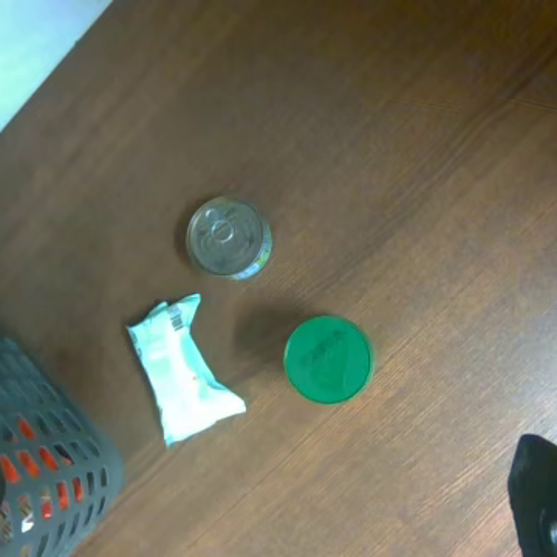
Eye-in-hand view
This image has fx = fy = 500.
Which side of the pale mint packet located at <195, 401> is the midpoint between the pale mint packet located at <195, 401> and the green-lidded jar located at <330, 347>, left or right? Right
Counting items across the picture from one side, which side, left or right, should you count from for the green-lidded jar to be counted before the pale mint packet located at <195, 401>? Right
